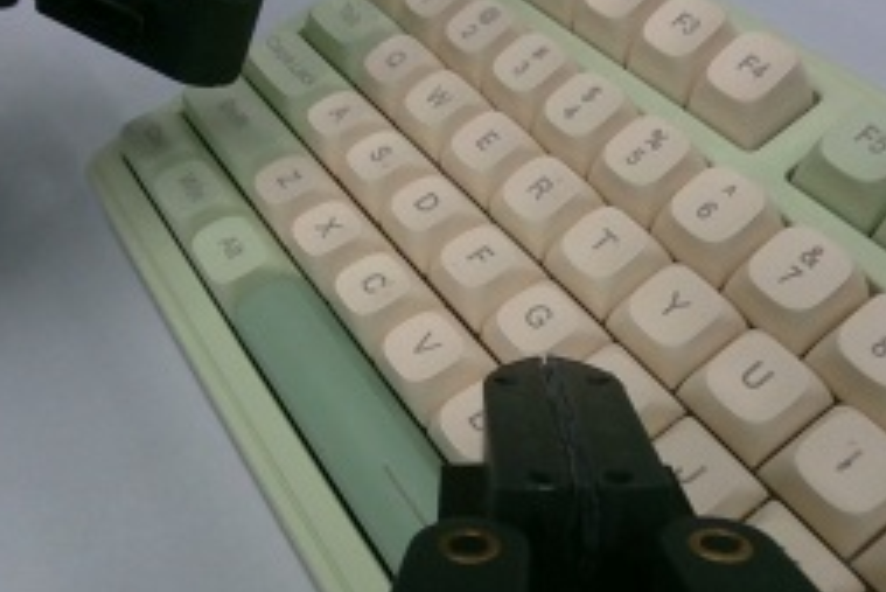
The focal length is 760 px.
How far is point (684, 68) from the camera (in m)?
0.155
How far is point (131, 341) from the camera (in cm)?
19.1
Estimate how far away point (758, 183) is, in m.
0.145
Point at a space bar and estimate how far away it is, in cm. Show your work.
Position in the image: (372, 450)
Opposite edges: (305, 441), (387, 388)
Apparent span = √((387 - 305)² + (441 - 388)²) = 98 px
Real span ≈ 1.8 cm
Depth = focal length × real span / apparent span = 760 × 1.8 / 98 = 14.0 cm
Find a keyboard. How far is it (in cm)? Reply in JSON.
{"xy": [523, 162], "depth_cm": 15.6}
